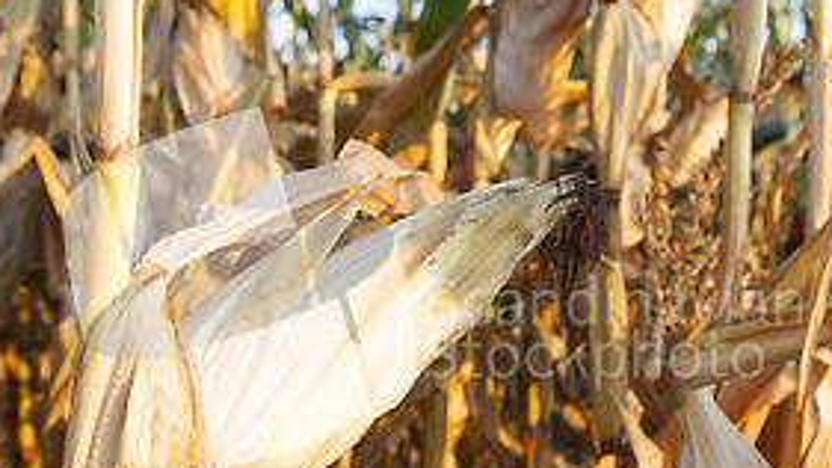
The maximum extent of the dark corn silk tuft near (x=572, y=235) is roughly 6 cm.
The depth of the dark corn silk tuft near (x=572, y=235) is 49 cm.
